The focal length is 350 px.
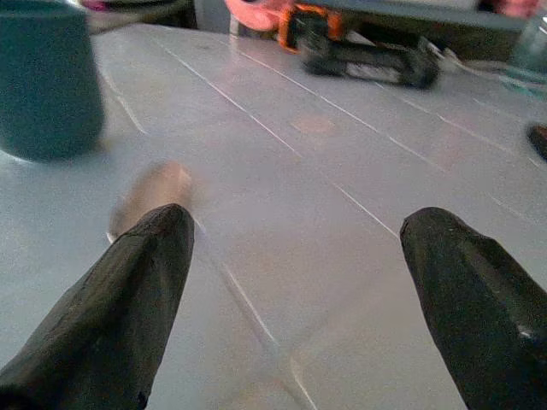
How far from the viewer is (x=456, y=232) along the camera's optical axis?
80 mm

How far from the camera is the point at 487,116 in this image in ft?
1.349

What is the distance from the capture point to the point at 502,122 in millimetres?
400

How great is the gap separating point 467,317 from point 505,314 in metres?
0.011

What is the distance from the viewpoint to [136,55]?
48.5cm

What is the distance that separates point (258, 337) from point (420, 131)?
11.32 inches

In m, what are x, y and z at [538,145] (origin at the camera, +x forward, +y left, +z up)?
(0.345, -0.269, 0.055)

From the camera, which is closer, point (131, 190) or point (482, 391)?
point (482, 391)

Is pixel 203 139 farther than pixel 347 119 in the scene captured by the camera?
No

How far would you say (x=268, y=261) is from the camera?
0.187 meters

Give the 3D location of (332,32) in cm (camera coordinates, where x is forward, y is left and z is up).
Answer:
(53.8, -9.3, 26.3)

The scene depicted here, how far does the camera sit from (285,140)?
303 mm

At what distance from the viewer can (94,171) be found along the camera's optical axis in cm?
23.5

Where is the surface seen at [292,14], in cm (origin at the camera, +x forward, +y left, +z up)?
(54.5, -3.2, 29.5)

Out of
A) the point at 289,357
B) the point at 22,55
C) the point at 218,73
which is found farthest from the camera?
the point at 218,73

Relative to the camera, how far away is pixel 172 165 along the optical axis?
0.249 m

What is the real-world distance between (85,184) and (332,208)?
0.534 ft

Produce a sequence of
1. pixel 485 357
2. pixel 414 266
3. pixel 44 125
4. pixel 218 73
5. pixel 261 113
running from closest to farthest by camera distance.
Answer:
pixel 485 357, pixel 414 266, pixel 44 125, pixel 261 113, pixel 218 73

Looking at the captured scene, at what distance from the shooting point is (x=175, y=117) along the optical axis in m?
0.319

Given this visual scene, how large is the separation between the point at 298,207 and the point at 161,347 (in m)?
0.160

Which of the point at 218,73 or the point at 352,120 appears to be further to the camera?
the point at 218,73

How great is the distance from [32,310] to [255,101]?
0.287 meters

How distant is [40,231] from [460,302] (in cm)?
20.3
